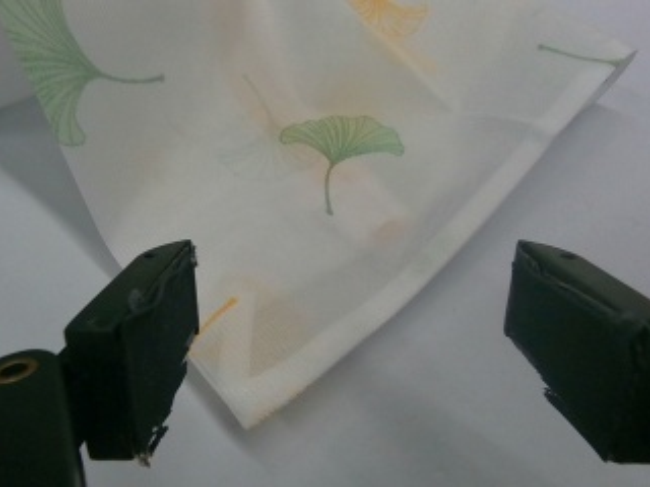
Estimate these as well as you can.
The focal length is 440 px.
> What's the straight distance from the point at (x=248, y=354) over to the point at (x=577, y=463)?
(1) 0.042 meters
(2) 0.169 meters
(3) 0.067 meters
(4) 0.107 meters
4
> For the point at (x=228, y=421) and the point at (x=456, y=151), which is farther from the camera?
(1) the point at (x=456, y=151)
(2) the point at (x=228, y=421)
1
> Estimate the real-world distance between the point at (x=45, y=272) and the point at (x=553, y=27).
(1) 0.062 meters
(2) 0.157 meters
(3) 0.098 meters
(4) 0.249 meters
4
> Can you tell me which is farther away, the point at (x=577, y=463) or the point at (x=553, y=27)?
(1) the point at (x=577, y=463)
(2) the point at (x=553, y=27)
2
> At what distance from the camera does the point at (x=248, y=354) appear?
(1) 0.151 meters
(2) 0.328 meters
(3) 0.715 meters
1
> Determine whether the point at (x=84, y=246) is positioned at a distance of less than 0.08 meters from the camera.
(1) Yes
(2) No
2
